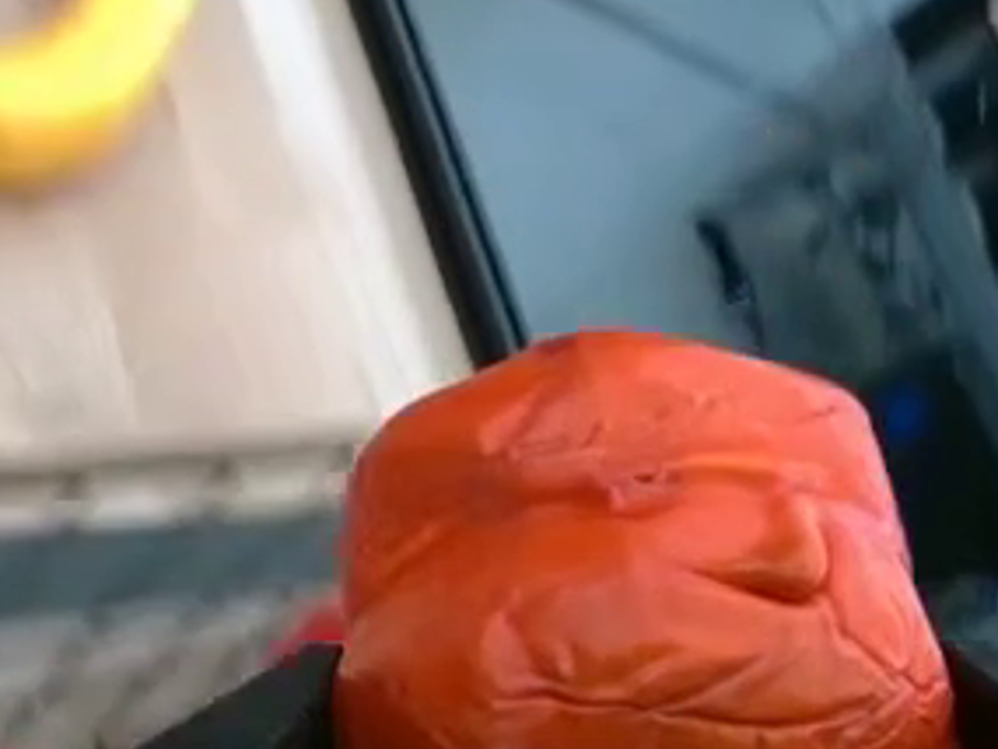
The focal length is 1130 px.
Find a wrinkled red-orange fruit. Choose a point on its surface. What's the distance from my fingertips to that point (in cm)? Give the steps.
Where the fingertips would meet: pixel (637, 684), depth ≈ 10.9 cm
Wrinkled red-orange fruit: pixel (646, 698), depth ≈ 8.3 cm
Ahead = object depth − fingertip depth = 8.3 − 10.9 = -2.6 cm
Right of the fingertips ≈ -0.2 cm
Down from the fingertips ≈ -0.3 cm
Total distance = √(ahead² + right² + down²) = √((-2.6)² + (-0.2)² + (-0.3)²) = 2.6 cm
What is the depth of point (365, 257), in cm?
43.6
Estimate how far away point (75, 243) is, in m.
0.339
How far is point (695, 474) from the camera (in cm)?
9.4
